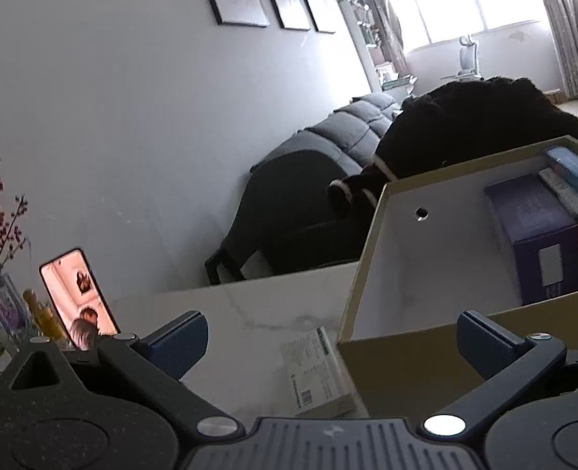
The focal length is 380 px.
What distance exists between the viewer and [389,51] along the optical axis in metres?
3.86

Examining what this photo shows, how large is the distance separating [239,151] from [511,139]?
97.3 cm

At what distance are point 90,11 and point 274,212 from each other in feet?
2.78

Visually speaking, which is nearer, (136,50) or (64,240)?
(64,240)

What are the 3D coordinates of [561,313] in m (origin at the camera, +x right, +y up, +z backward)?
(0.134, -0.041, -0.157)

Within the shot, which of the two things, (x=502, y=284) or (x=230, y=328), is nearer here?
(x=502, y=284)

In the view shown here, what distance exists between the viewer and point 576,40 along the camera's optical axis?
292.6cm

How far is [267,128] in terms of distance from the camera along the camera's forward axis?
65.59 inches

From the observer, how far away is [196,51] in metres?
1.29

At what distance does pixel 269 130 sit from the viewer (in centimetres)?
167.6

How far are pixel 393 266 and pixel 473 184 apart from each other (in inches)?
5.20

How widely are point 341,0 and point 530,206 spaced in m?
3.70

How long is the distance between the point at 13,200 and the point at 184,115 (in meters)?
0.70

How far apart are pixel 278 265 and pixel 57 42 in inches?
39.07

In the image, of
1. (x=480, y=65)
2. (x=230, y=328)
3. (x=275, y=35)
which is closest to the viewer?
(x=230, y=328)

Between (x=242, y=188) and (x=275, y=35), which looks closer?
(x=242, y=188)

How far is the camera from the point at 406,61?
12.742ft

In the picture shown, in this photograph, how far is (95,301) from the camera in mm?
454

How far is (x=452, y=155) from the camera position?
2.831ft

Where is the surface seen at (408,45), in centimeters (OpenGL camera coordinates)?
(129.5, 211.8, -381.1)

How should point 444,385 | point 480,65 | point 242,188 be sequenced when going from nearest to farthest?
1. point 444,385
2. point 242,188
3. point 480,65

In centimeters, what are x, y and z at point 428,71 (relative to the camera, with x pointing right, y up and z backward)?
(151.5, 181.4, -383.4)

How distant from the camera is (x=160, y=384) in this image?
72 millimetres
